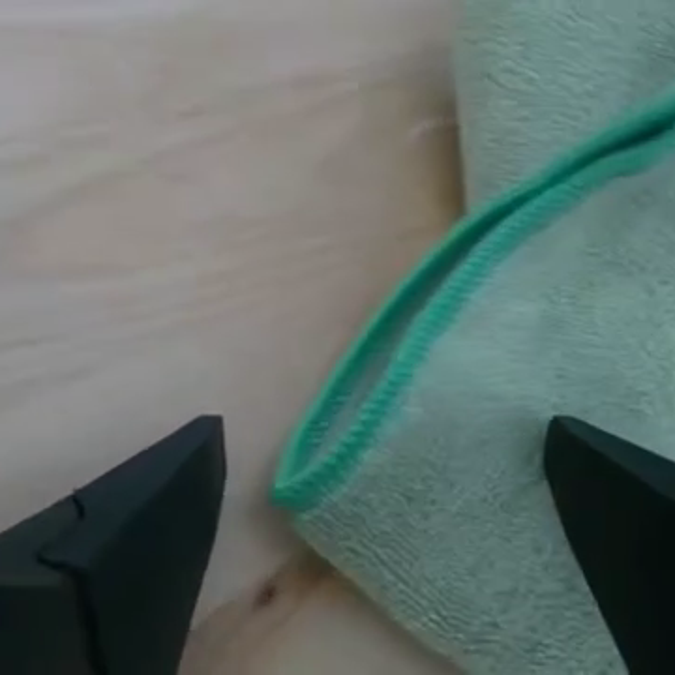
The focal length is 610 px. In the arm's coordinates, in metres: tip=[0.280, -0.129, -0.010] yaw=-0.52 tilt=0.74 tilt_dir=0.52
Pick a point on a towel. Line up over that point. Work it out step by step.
Towel: pixel (668, 293)
Going straight down, the gripper lands at: (389, 448)
Offset right in the image ~ 0.049 m
Offset up in the image ~ 0.029 m
Image right, in the arm's axes = (cos(yaw), sin(yaw)) = (cos(-0.52), sin(-0.52)) = (0.868, -0.497)
Image up, in the arm's axes = (-sin(yaw), cos(yaw)) = (0.497, 0.868)
Move = offset right * image right + offset up * image up = 0.049 * (0.868, -0.497) + 0.029 * (0.497, 0.868) = (0.057, 0.001) m
New position = tip + move = (0.280, -0.129) + (0.057, 0.001) = (0.337, -0.128) m
Distance to move = sqrt(0.057**2 + 0.001**2) = 0.057 m
Lined up before the move (within 0.02 m)? 0.057 >= 0.02, so no
